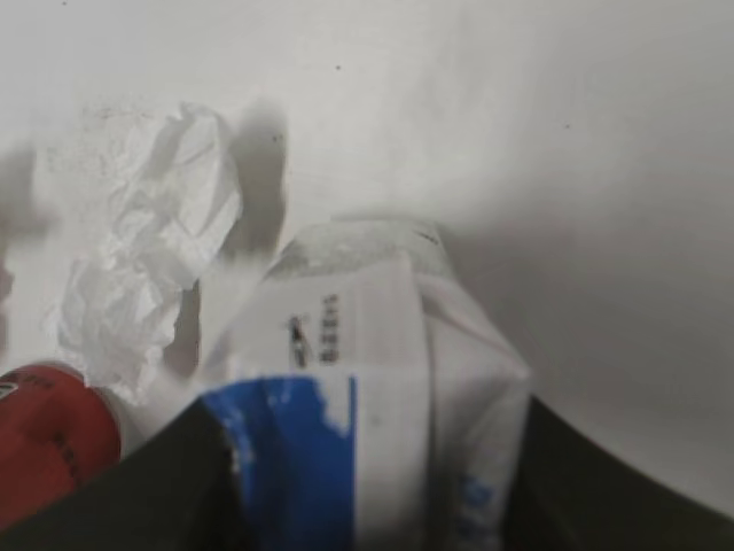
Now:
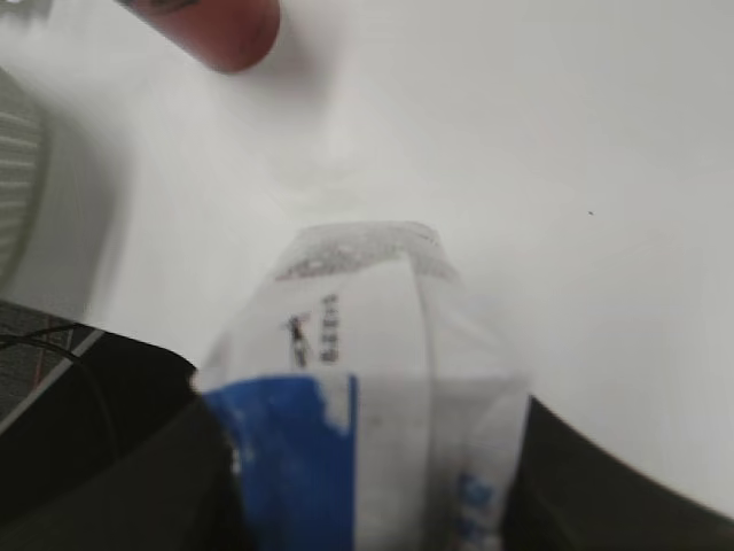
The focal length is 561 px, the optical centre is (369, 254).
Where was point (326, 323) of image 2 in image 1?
moved
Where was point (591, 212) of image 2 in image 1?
out of view
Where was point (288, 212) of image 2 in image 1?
out of view
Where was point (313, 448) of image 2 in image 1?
moved
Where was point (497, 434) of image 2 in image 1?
on the gripper
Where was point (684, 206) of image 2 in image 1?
out of view
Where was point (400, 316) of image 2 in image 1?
moved
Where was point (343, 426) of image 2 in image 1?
moved
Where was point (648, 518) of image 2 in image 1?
on the gripper
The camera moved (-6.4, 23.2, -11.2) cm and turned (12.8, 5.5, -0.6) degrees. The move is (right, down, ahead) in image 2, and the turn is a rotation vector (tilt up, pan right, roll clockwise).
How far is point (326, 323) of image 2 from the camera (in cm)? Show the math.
Same point in image 1: it moved, so can't triangulate
Depth by eye ≈ 7.0 cm
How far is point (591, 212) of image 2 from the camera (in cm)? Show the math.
Same point in image 1: out of view, so can't triangulate
Depth by eye ≈ 28.2 cm
